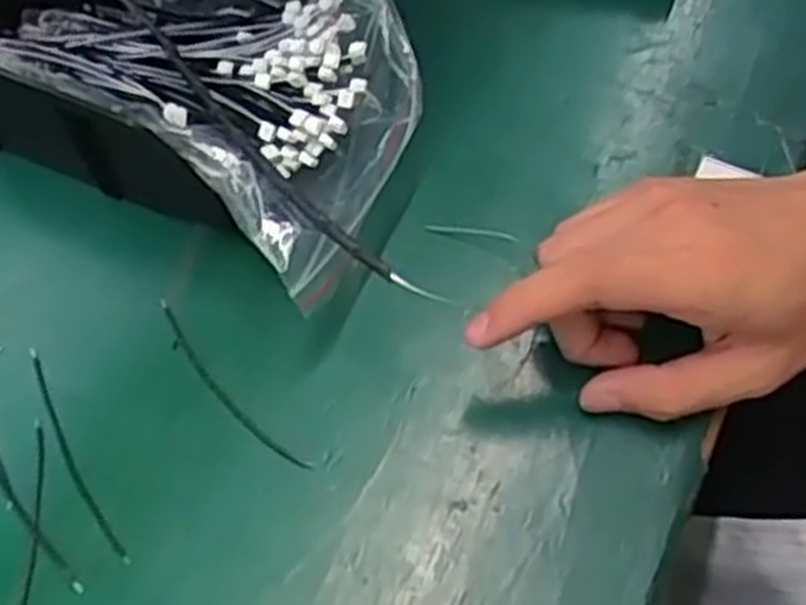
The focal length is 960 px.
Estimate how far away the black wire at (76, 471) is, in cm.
36.4
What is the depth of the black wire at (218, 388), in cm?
37.9
